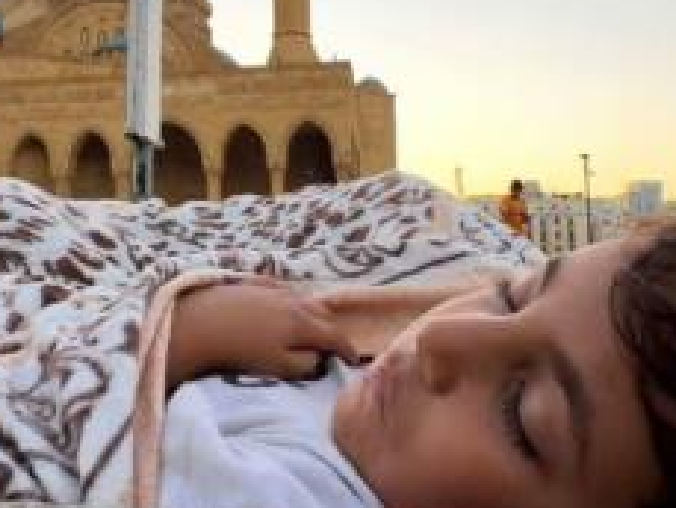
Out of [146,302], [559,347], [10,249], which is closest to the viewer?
[559,347]

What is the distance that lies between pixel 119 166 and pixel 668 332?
19.2 m

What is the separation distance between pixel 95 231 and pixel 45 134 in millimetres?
17678

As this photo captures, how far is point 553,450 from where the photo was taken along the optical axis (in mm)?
845

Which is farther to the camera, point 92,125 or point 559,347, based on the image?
point 92,125

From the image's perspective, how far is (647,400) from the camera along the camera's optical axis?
0.82 meters

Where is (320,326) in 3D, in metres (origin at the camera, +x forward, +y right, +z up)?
(1.27, -0.02, -0.09)

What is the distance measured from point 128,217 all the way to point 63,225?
1.64 feet

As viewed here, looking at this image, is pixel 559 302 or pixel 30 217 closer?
pixel 559 302

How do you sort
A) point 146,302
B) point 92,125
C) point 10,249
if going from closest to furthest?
point 146,302, point 10,249, point 92,125

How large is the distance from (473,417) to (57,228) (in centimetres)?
143

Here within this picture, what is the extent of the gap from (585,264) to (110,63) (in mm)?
20614

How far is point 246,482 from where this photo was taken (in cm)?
88

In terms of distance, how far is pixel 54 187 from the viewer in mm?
19228

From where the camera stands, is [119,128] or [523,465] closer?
[523,465]

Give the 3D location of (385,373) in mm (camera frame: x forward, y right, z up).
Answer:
(999, 48, -122)

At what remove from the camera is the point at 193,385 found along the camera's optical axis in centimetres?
106

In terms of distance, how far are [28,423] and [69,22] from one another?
23.0m

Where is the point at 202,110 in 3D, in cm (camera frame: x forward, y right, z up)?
(1946, -287, 303)

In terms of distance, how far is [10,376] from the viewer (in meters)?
1.10

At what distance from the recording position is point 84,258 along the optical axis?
2.09 m

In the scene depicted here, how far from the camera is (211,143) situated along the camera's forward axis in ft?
63.8

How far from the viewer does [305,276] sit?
6.16 feet
